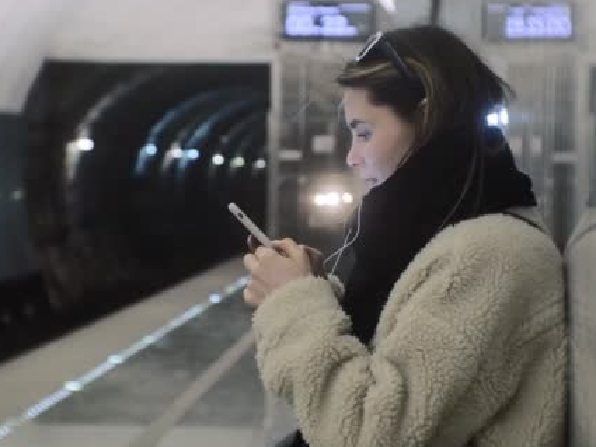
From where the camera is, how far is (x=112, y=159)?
67.0 feet

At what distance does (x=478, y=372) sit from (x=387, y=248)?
0.28m

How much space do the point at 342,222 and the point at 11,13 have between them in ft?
36.4

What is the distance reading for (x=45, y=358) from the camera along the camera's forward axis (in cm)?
803

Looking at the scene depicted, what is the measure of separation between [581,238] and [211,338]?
294 inches

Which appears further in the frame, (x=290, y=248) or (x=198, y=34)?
(x=198, y=34)

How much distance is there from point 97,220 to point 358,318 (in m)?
18.7

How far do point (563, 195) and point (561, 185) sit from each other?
0.18 ft

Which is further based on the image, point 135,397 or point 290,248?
point 135,397

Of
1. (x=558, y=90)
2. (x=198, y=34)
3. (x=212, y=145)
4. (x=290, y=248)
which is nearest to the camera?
(x=290, y=248)

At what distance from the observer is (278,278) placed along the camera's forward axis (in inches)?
68.5

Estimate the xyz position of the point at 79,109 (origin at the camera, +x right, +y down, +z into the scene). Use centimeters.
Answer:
(-340, -176, 1719)

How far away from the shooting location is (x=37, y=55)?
48.2ft

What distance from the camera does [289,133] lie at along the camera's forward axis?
15.1 m

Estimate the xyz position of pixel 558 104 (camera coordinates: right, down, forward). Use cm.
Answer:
(65, -30, 278)

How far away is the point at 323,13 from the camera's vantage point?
43.9ft

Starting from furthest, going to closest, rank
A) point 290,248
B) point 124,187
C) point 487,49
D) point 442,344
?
point 124,187 > point 487,49 > point 290,248 > point 442,344

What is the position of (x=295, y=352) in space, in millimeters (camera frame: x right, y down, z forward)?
(-4, 183, 1566)

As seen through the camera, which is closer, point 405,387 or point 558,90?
point 405,387

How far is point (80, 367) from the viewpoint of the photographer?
25.1 ft

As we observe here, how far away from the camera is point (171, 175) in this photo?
82.0 ft

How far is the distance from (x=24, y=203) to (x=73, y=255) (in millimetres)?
1961

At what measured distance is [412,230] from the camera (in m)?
1.67
